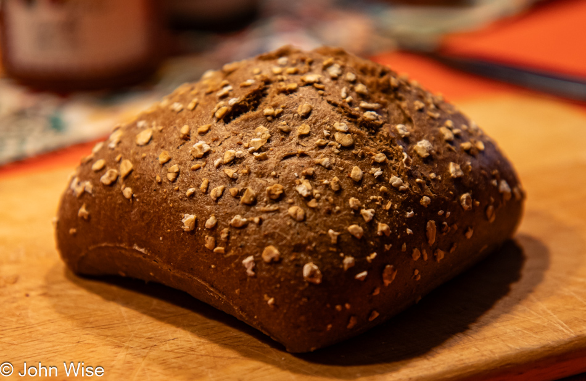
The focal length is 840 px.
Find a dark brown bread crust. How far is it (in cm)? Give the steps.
Pixel: (311, 199)
Endpoints: (60, 207), (519, 188)
Size in pixels = √((519 - 60)² + (207 - 188)²) = 459 px
Real size ≈ 11.5 cm
Distance = focal length · real size / size in pixels = 840 · 11.5 / 459 = 21.0 cm
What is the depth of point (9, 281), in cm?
22.6
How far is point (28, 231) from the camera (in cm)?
24.6
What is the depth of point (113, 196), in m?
0.22
